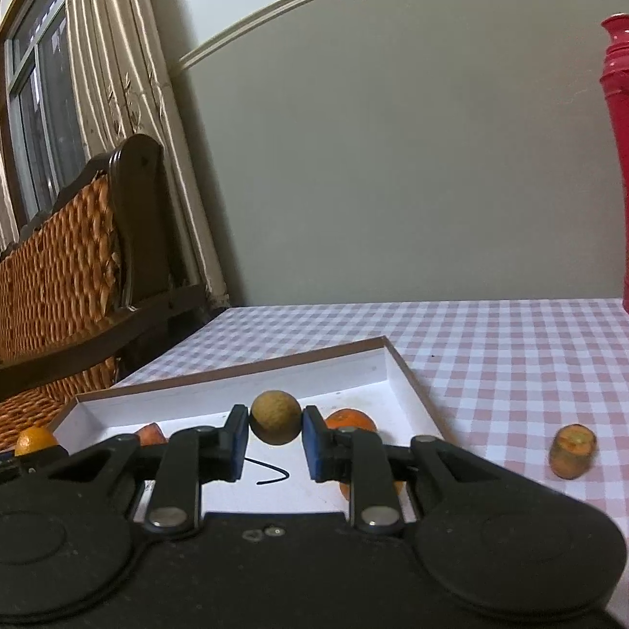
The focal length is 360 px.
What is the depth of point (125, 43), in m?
0.567
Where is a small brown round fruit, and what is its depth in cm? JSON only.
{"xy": [573, 451], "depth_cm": 14.9}
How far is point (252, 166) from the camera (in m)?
0.618
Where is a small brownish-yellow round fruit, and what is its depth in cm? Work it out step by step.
Location: (274, 418)
Edge pixels: (275, 390), (275, 444)
Size in pixels = 444 - 390 = 54 px
Actual size: about 2.1 cm
Distance from the camera = focal length * actual size / size in pixels = 360 * 2.1 / 54 = 14.0 cm
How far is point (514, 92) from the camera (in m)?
0.326
